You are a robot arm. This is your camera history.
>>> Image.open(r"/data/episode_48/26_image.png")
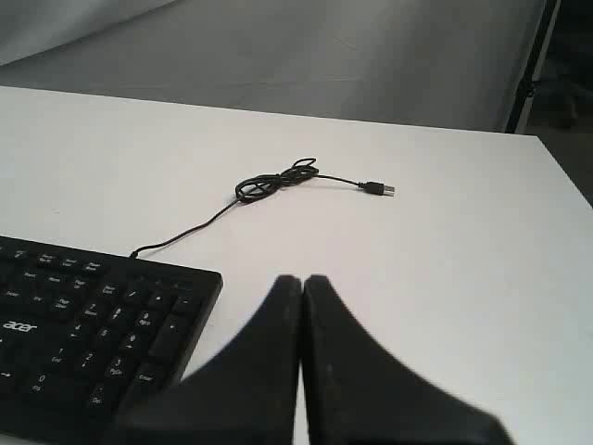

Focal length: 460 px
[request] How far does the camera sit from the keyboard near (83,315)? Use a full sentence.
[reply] The keyboard near (83,315) is at a depth of 303mm.
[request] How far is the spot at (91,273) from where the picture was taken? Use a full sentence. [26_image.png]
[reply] The distance from the camera to the spot at (91,273) is 340mm.
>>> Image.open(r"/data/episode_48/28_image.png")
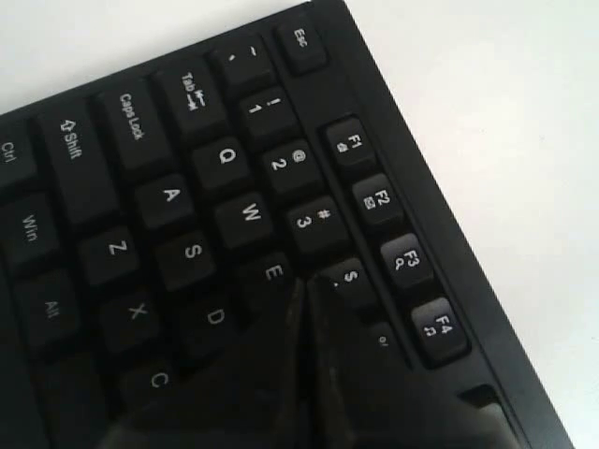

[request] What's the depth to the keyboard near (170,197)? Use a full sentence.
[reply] The distance from the camera to the keyboard near (170,197) comes out to 133mm.
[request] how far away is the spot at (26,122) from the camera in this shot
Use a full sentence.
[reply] Measured from the camera, the spot at (26,122) is 141mm away.
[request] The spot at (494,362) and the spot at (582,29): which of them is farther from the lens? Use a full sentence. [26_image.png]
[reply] Of the spot at (494,362) and the spot at (582,29), the more remote from the camera is the spot at (582,29).
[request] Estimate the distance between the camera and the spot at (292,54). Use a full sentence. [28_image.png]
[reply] The depth at the spot at (292,54) is 144mm.
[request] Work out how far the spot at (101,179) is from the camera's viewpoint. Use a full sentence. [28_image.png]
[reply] Looking through the camera, the spot at (101,179) is about 134mm away.
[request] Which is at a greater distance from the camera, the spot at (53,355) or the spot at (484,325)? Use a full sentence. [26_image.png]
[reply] Of the spot at (53,355) and the spot at (484,325), the one with the larger depth is the spot at (484,325).
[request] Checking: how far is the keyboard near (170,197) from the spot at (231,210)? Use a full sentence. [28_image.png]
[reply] The spot at (231,210) lies at a distance from the keyboard near (170,197) of about 18mm.
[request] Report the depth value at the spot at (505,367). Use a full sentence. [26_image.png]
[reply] Relative to the camera, the spot at (505,367) sits at a depth of 308mm.
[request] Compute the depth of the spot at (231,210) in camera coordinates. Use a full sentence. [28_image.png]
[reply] The depth of the spot at (231,210) is 132mm.
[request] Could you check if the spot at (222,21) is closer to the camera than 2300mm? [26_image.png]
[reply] Yes
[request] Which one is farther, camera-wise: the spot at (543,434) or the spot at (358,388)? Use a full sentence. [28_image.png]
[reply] Seen from the camera, of the spot at (543,434) and the spot at (358,388) the further one is the spot at (543,434).
